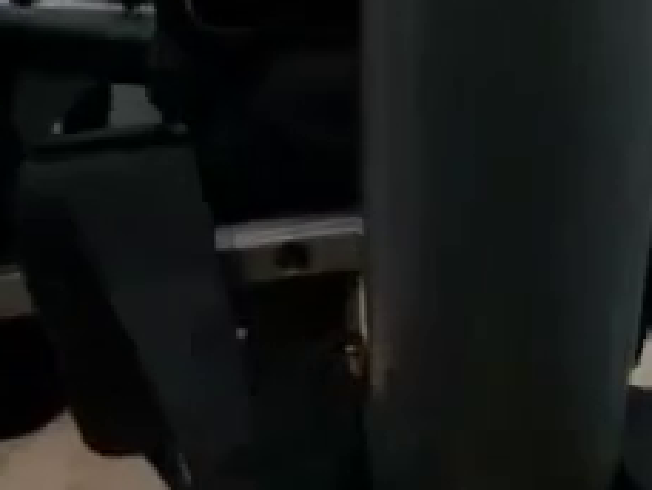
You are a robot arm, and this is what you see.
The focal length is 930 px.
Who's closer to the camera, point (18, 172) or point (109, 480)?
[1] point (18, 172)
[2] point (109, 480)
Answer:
1
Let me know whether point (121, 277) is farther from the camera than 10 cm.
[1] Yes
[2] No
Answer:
1
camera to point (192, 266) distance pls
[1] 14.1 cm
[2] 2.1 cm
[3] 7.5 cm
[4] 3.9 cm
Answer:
1
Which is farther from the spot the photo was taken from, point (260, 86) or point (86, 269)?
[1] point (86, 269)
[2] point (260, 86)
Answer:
2
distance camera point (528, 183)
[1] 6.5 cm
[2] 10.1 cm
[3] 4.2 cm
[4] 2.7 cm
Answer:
1
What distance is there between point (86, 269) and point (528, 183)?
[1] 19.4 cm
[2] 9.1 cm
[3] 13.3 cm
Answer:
2
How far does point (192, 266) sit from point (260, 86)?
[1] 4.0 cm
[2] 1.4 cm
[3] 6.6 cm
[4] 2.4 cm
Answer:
1
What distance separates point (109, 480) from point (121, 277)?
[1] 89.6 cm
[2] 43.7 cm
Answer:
2
